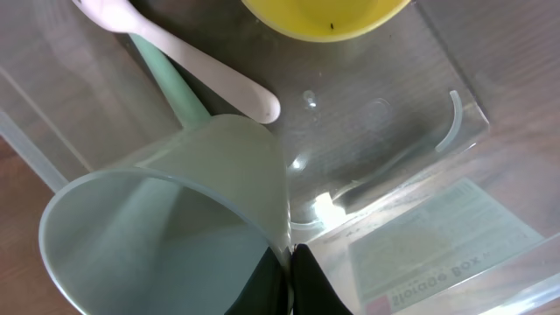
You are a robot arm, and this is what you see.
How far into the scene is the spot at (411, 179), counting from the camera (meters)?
0.191

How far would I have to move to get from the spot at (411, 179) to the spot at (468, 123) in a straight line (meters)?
0.049

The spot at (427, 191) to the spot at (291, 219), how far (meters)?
0.096

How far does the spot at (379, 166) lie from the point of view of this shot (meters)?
0.191

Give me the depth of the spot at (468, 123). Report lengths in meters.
0.176

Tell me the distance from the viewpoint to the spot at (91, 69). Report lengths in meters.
0.202

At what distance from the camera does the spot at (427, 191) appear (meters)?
0.191

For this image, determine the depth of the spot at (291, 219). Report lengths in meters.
0.210

